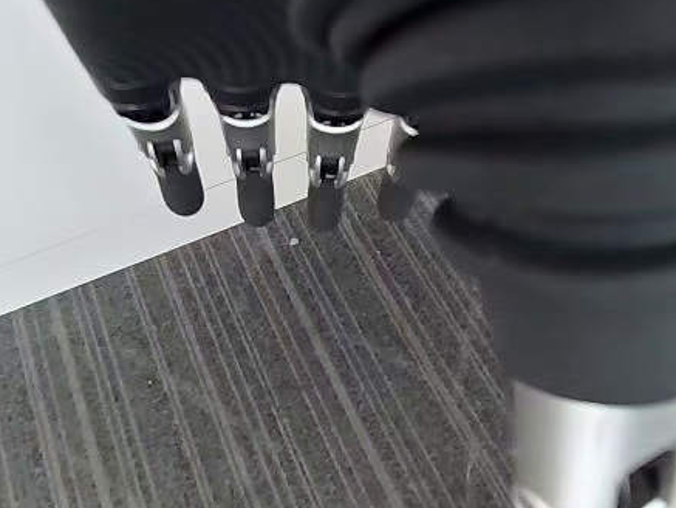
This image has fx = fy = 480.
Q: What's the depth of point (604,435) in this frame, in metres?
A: 0.082 m
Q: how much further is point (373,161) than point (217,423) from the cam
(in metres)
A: 0.180 m
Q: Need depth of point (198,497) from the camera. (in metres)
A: 0.543 m
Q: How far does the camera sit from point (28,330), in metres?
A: 0.669 m
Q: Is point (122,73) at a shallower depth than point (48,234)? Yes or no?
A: yes
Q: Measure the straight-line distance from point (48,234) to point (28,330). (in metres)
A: 0.159 m
